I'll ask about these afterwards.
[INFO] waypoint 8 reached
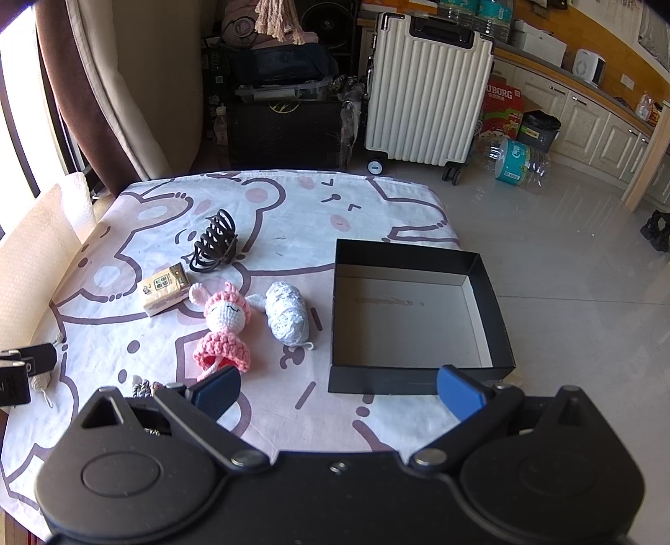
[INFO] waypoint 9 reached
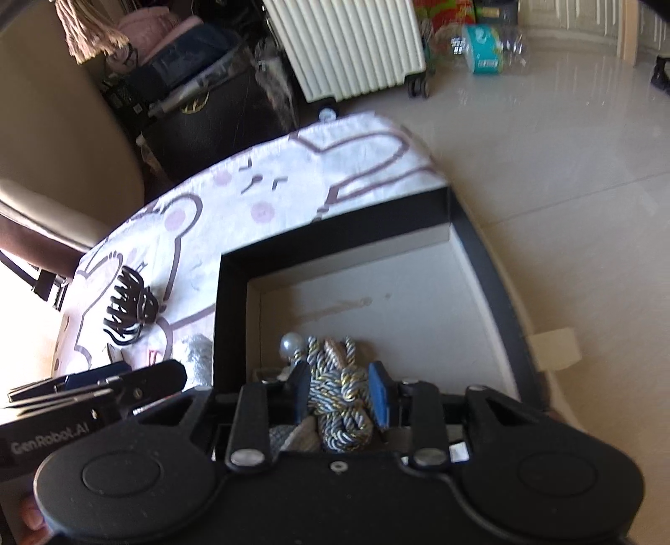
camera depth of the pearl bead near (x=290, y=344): 9.0 inches
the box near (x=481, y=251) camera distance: 7.7 inches
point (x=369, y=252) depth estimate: 10.9 inches
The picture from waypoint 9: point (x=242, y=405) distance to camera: 3.0 inches
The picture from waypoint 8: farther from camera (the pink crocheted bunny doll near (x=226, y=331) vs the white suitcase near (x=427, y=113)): The white suitcase
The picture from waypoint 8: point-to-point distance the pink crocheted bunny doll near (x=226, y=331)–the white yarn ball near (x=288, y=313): 2.9 inches
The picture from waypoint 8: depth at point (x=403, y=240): 19.9 inches
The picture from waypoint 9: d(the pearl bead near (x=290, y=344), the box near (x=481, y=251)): 6.0 inches
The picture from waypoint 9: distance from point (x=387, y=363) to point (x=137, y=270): 15.7 inches
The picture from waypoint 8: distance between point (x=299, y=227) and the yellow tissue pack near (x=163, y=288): 9.4 inches
